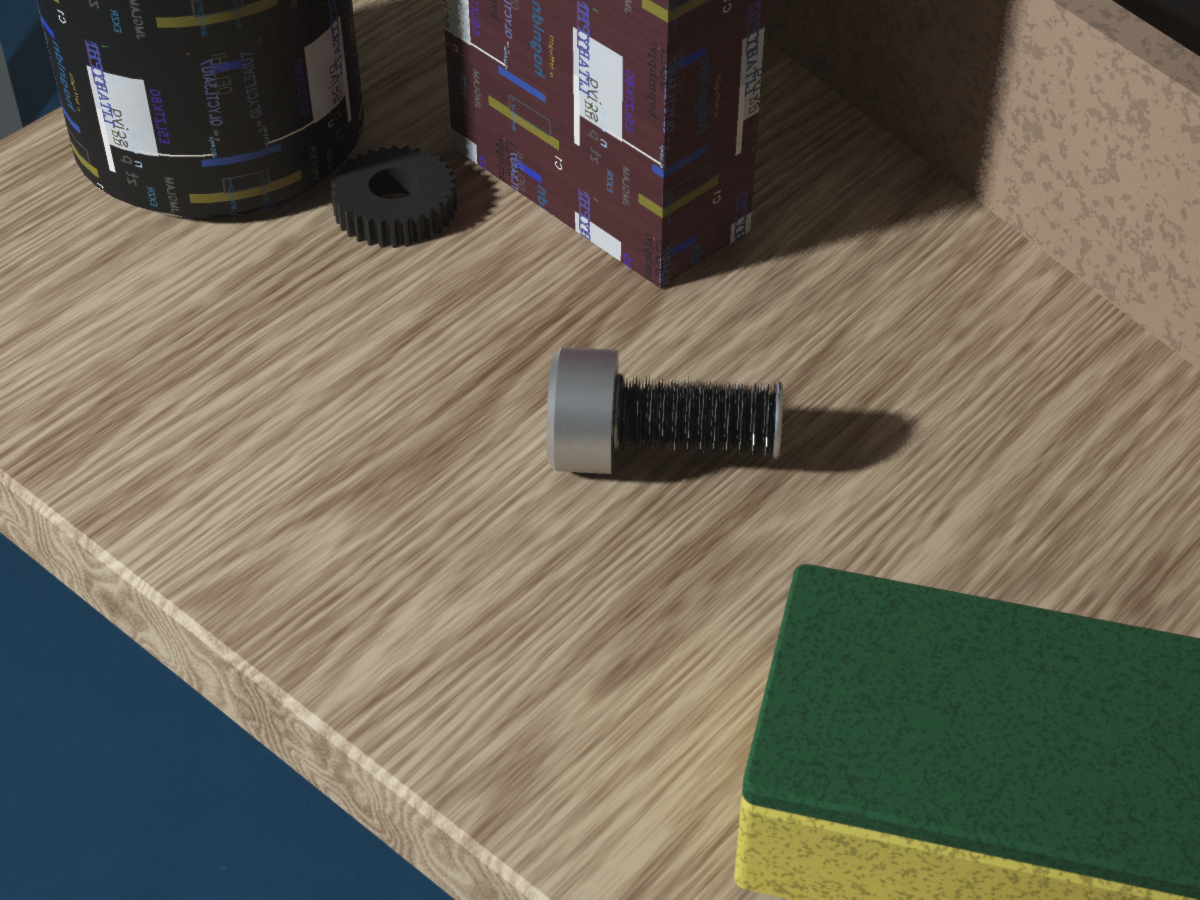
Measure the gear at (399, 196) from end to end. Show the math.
Real size ≈ 3.5 cm
Endpoints: (332, 201), (455, 192)
Size in pixels = √((455 − 332)² + (201 − 192)²) = 123 px
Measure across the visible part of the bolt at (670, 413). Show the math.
Real size ≈ 5.8 cm
Endpoints: (547, 408), (781, 419)
Size in pixels = √((781 − 547)² + (419 − 408)²) = 234 px
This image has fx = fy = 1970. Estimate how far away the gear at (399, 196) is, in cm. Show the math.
Depth = focal length × real size / size in pixels = 1970 × 3.5 / 123 = 56.1 cm
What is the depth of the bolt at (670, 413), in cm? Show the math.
Depth = focal length × real size / size in pixels = 1970 × 5.8 / 234 = 48.8 cm
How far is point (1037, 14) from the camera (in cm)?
51.9
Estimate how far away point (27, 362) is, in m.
0.525
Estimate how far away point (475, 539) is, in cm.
48.1
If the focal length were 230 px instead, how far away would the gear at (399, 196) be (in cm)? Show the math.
Depth = focal length × real size / size in pixels = 230 × 3.5 / 123 = 6.5 cm
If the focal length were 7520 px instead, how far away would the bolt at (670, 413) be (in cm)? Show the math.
Depth = focal length × real size / size in pixels = 7520 × 5.8 / 234 = 186.4 cm
